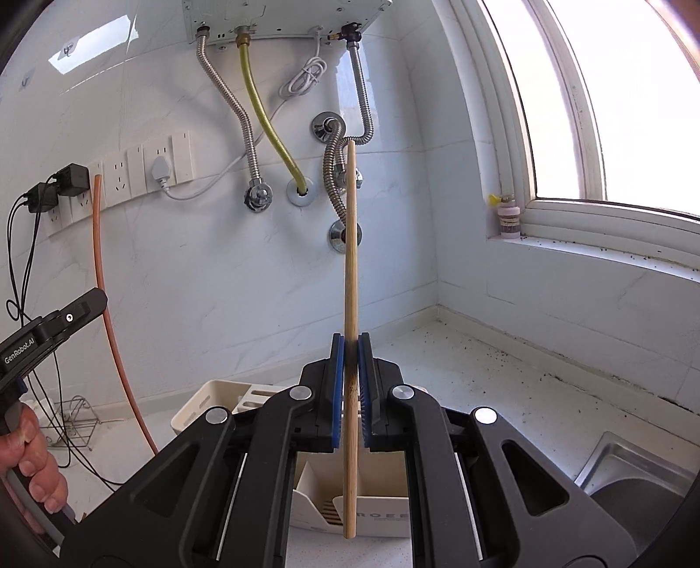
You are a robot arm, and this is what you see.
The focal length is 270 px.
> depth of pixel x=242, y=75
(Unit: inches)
~13.7 inches.
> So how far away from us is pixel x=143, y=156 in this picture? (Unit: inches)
~12.3 inches.
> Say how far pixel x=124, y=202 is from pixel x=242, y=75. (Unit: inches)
~11.7 inches.
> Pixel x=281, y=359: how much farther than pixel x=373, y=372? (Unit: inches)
~16.0 inches.
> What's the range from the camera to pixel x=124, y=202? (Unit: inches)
~12.7 inches.
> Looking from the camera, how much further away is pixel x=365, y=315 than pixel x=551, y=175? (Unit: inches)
~7.3 inches.
